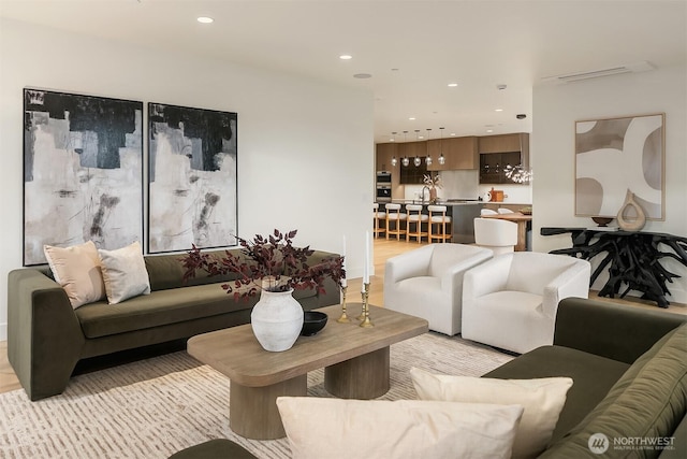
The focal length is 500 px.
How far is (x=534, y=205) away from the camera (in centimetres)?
659

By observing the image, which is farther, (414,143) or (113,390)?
(414,143)

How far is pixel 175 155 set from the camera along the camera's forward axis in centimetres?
481

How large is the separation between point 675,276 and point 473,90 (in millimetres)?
3294

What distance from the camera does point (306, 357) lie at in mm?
2512

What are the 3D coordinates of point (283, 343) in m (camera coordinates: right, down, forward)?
(-0.31, 0.59, 2.58)

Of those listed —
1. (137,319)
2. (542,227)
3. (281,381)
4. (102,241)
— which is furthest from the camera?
(542,227)

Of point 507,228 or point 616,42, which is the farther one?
point 507,228

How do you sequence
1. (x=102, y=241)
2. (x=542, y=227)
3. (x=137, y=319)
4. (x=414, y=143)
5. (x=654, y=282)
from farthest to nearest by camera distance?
1. (x=414, y=143)
2. (x=542, y=227)
3. (x=654, y=282)
4. (x=102, y=241)
5. (x=137, y=319)

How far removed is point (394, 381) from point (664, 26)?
3.59 meters

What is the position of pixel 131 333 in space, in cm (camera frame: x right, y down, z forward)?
(-142, 70, 335)

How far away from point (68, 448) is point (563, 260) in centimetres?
353

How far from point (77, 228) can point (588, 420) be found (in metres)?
4.20

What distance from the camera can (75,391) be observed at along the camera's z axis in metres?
3.09

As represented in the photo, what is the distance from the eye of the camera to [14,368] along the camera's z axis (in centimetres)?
332

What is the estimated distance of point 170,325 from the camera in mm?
3529

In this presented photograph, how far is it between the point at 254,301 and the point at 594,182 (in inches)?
174

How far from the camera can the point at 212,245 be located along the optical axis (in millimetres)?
5113

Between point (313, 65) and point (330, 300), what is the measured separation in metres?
2.54

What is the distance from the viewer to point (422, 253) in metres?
4.82

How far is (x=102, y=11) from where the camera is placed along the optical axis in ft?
12.3

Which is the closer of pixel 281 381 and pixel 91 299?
pixel 281 381

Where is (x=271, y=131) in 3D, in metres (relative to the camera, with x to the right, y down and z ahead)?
(-0.82, -1.11, 5.68)
